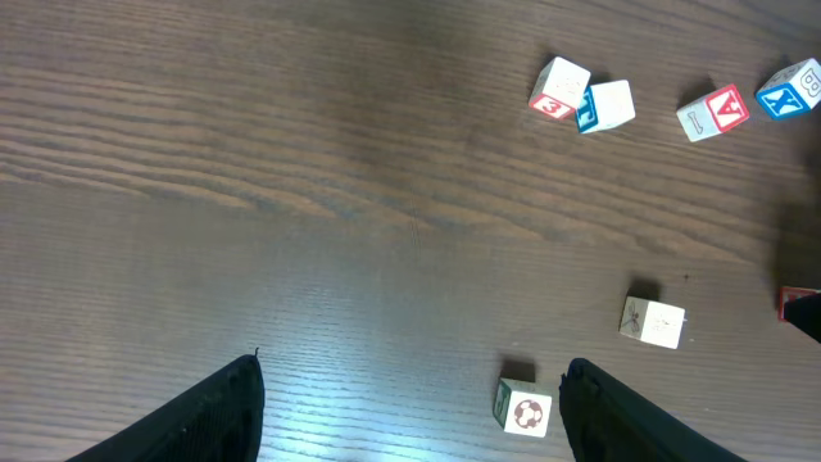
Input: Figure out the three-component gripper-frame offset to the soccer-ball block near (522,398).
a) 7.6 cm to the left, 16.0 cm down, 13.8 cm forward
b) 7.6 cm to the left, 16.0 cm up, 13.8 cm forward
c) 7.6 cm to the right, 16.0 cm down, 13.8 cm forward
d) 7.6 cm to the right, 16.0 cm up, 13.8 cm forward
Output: c) 7.6 cm to the right, 16.0 cm down, 13.8 cm forward
